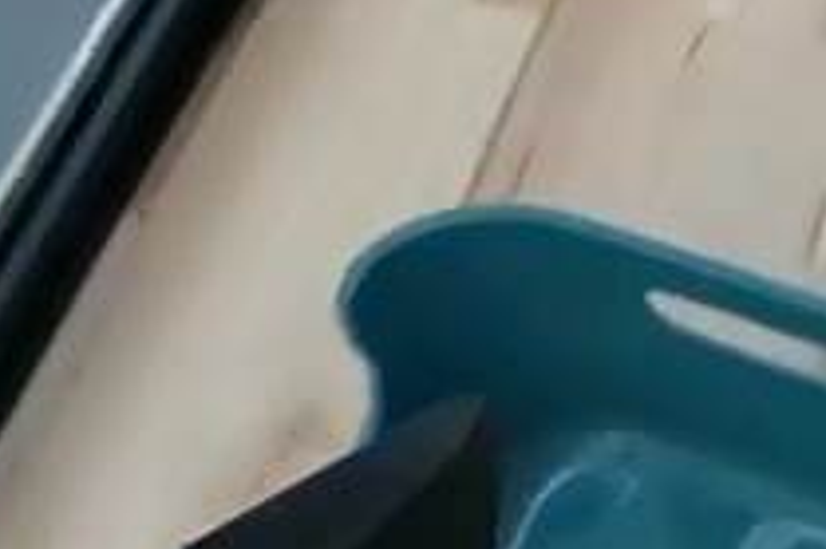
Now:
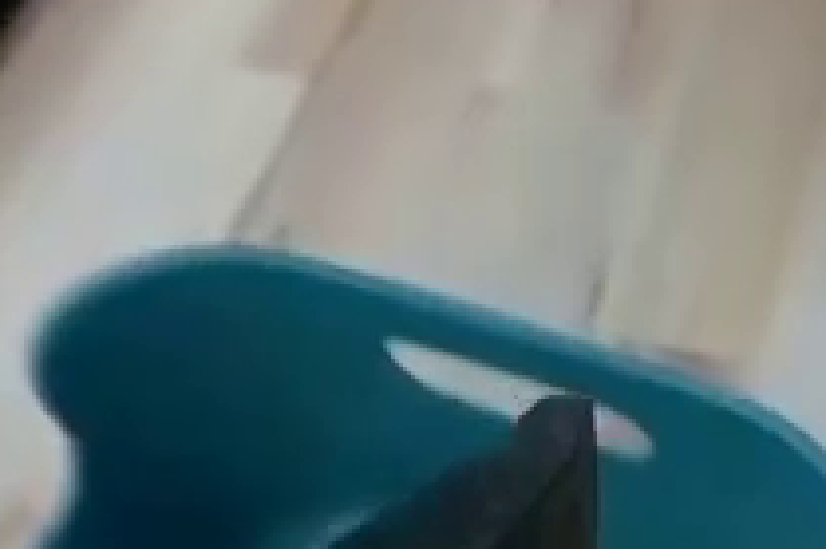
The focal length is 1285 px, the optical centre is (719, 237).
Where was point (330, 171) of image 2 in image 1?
[565, 106]
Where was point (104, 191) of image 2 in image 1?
[363, 125]
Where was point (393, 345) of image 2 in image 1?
[653, 297]
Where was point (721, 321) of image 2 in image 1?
out of view
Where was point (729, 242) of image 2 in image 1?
out of view
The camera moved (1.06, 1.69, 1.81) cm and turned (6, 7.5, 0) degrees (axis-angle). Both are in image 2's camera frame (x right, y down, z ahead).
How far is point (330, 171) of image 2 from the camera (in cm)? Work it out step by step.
In image 1: (565, 106)
Lens distortion: small
Without the rotation = (565, 106) rotated by (-6, -7.5, 0) degrees = (392, 240)
Disparity in y = 240 - 171 = 69 px
Pixels from centre = 240 - 237 = 3 px
Depth = (focal length * move down - pixels from centre * move ahead) / disparity = (1285 * 1.69 - 3 * 1.81) / 69 = (2171.65 - 5.43) / 69 = 2166.22 / 69 = 31.4 cm
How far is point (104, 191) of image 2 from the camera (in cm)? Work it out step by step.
In image 1: (363, 125)
Lens distortion: small
Without the rotation = (363, 125) rotated by (-6, -7.5, 0) degrees = (176, 258)
Disparity in x = 176 - 104 = 72 px
Pixels from centre = 176 - 719 = -543 px
Depth = (focal length * move right - pixels from centre * move ahead) / disparity = (1285 * 1.06 - (-543) * 1.81) / 72 = (1362.1 - (-982.83)) / 72 = 2344.93 / 72 = 32.6 cm
